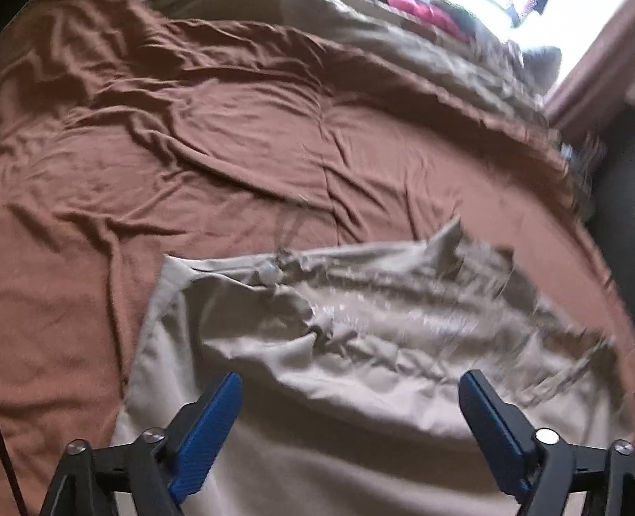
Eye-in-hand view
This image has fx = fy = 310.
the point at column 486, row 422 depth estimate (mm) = 75
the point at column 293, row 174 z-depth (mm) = 355
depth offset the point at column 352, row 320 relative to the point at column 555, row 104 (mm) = -860
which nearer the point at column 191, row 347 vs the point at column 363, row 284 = point at column 191, row 347
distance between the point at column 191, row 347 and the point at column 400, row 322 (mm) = 168
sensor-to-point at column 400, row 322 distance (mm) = 246
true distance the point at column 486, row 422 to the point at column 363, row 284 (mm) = 189
